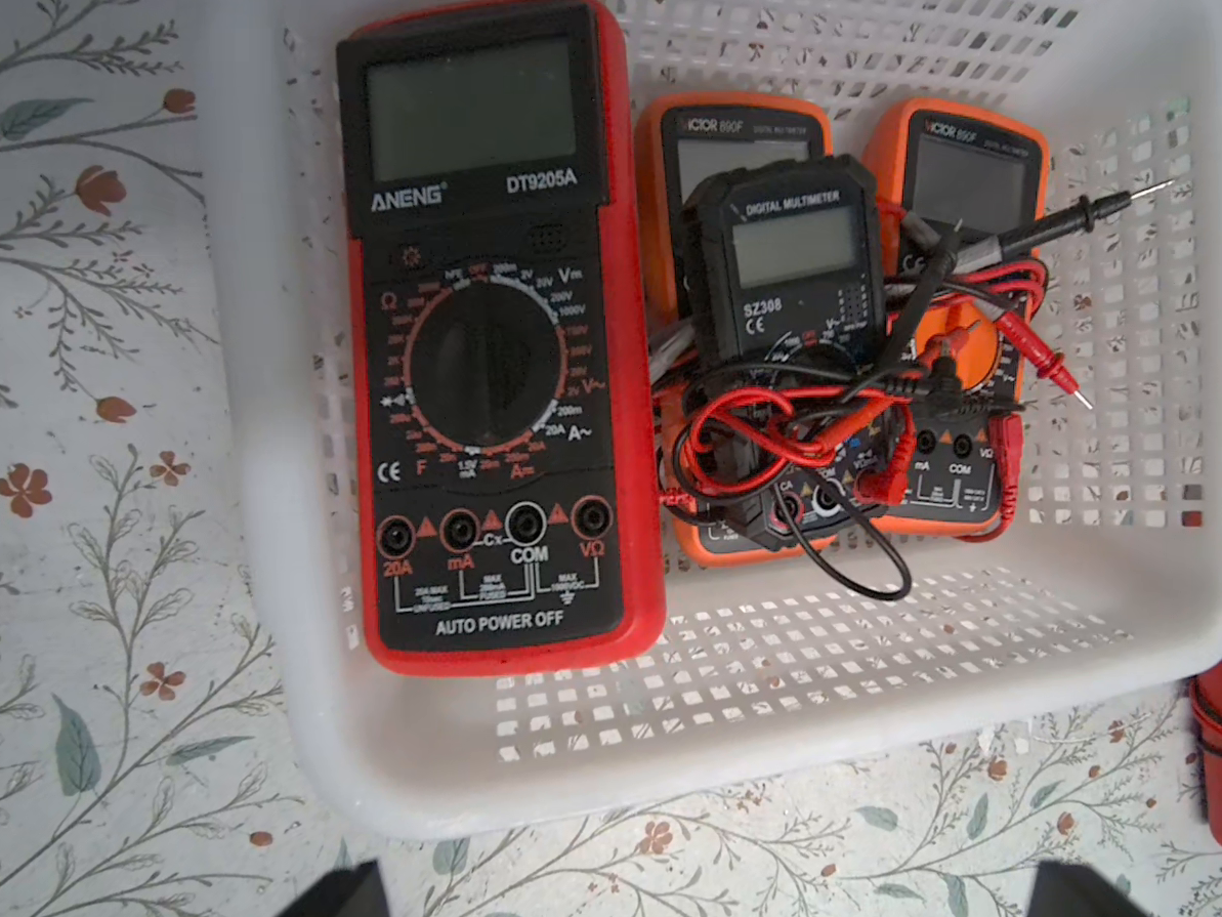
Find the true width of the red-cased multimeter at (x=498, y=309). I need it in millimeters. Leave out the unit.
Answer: 84
